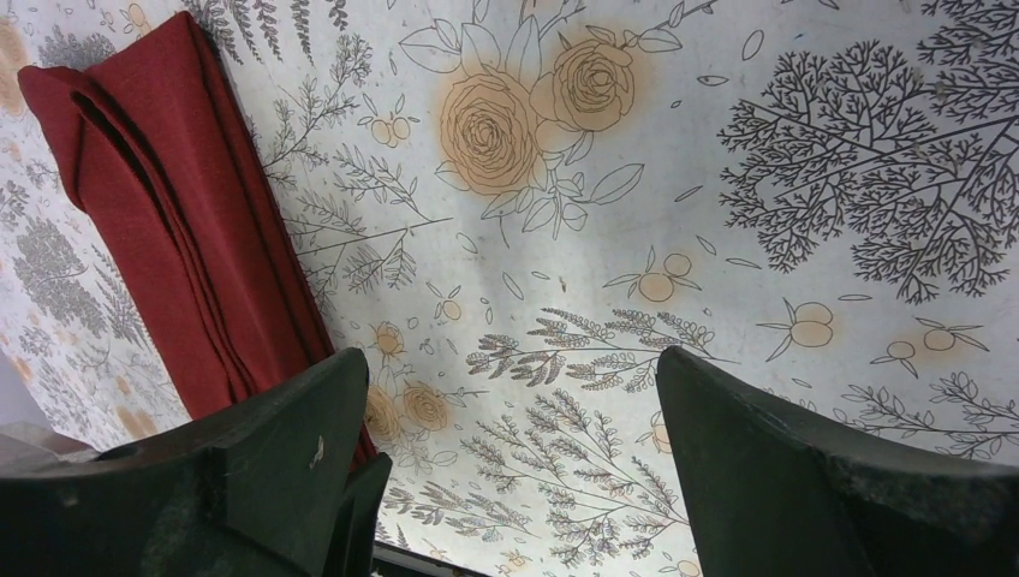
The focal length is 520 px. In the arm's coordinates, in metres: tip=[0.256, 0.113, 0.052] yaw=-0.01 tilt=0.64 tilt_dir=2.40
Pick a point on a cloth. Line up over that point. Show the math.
Cloth: at (143, 126)
Going straight down, the gripper lands at: (579, 291)
Offset right in the image ≈ -0.230 m
Offset up in the image ≈ 0.044 m
Image right, in the arm's axes = (cos(yaw), sin(yaw)) = (cos(-0.01), sin(-0.01)) = (1.000, -0.010)
Image up, in the arm's axes = (-sin(yaw), cos(yaw)) = (0.010, 1.000)
Move = offset right · image right + offset up · image up = -0.230 · (1.000, -0.010) + 0.044 · (0.010, 1.000) = (-0.230, 0.046) m
New position = tip + move = (0.256, 0.113) + (-0.230, 0.046) = (0.026, 0.159) m
Length of the move = √((-0.230)² + 0.046²) = 0.235 m
Lined up before the move (within 0.02 m)? 0.235 ≥ 0.02, so no
